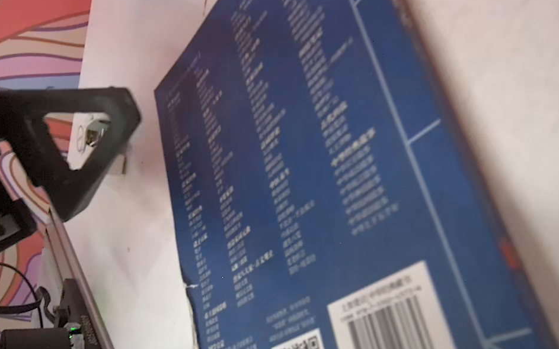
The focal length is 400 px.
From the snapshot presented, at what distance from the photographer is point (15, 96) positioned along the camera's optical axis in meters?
0.203

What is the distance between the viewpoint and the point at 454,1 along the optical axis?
11.8 centimetres

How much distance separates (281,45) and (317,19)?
0.020m

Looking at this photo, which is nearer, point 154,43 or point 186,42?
point 186,42

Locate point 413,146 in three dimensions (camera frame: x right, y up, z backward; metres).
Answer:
(0.037, 0.006, -0.114)

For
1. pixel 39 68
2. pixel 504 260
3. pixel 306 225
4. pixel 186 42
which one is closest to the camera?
pixel 504 260

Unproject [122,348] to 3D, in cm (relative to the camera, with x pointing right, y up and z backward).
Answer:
(-11.7, -12.1, -27.6)

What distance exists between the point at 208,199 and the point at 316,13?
3.56 inches

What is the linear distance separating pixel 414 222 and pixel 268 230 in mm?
62

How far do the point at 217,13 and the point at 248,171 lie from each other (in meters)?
0.087

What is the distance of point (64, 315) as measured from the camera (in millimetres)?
374

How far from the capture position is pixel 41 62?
53.9 cm

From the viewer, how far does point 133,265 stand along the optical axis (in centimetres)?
27.9

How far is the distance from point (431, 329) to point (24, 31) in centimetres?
59.5

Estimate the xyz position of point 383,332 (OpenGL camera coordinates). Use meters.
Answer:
(0.030, -0.043, -0.112)

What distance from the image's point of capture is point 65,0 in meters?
0.541

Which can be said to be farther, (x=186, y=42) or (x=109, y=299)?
(x=109, y=299)

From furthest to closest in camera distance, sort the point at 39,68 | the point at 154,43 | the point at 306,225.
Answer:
the point at 39,68, the point at 154,43, the point at 306,225

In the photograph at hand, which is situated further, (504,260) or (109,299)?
(109,299)

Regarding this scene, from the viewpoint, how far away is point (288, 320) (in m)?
0.141

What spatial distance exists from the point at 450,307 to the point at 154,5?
29.7 cm

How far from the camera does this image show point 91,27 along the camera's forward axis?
0.487 meters

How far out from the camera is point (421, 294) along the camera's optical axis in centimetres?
10.5
